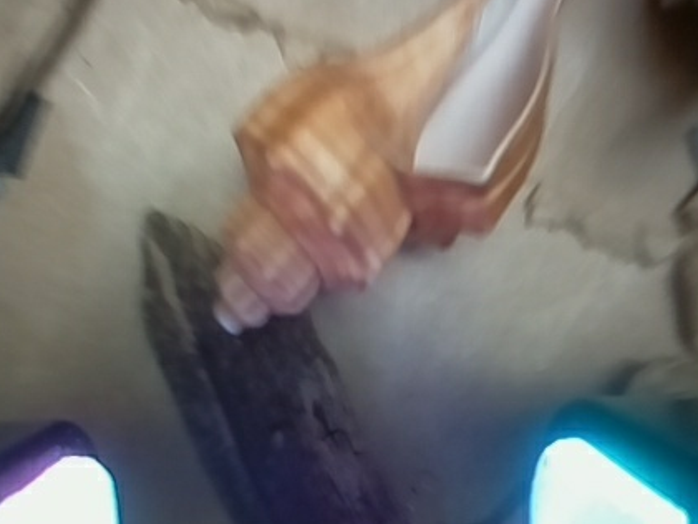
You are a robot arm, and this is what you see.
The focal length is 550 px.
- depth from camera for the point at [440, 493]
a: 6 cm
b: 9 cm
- b
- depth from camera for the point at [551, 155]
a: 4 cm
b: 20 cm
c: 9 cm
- c
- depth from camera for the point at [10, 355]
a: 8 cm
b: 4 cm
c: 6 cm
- a
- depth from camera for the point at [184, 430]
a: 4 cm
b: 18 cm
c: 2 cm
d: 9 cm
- d
